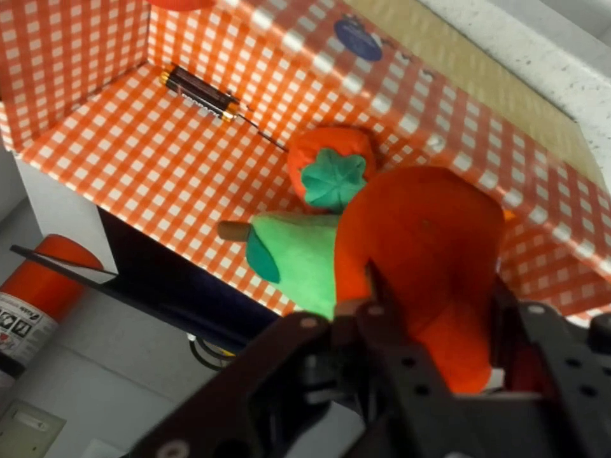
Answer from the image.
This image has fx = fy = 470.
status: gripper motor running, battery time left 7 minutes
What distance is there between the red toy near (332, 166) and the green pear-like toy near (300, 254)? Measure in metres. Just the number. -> 0.054
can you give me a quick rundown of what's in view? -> a dark gripper is at the bottom of the view, with a blurry red-orange soft object right by it. behind that are a green plush toy with a brown stem, a smaller red one with a green leafy top, and a dark cylindrical item with a thin metal end, all on an orange and white checkered surface. a red cylinder with a white label stands off to the left on a grey tiled floor.
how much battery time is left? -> there are 7 minutes of battery time left.
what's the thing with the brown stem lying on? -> it's lying on a checkered cloth or lining.
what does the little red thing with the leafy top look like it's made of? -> it looks like soft fabric, like a plush toy.
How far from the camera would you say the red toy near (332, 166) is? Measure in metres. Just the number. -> 0.272
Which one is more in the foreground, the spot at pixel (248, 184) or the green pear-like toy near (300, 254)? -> green pear-like toy near (300, 254)
